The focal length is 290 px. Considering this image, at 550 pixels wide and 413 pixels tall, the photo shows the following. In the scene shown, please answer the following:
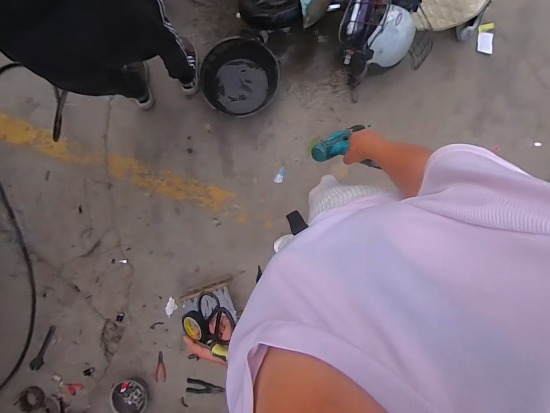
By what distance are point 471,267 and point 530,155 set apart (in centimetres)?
179.2

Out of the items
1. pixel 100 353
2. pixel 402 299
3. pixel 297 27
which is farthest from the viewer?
pixel 297 27

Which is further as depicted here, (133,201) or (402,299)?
(133,201)

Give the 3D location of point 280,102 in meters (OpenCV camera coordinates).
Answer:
(0.022, -0.512, 1.453)

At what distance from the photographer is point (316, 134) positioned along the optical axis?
1480 mm

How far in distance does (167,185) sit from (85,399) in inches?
41.80

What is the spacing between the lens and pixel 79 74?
864 millimetres

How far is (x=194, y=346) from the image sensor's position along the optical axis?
1.874 feet

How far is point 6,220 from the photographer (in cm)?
136.9

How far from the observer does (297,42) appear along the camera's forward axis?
1.660m

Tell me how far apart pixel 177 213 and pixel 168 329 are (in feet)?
1.859

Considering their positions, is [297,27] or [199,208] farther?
[297,27]

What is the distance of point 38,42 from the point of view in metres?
0.763

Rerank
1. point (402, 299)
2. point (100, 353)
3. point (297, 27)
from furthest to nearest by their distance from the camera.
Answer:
point (297, 27), point (100, 353), point (402, 299)

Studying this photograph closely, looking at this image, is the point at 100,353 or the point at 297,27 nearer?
the point at 100,353

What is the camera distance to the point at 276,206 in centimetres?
145.8

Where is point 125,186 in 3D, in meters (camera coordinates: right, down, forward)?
(-0.747, -0.096, 1.421)

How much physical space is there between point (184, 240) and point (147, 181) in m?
0.356

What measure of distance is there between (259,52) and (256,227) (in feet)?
2.765

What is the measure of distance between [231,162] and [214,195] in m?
0.190

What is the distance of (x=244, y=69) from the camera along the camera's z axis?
1452 mm

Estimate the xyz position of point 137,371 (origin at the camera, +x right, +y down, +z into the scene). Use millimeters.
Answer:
(-664, 794, 1348)

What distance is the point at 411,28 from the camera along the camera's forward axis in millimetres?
1199
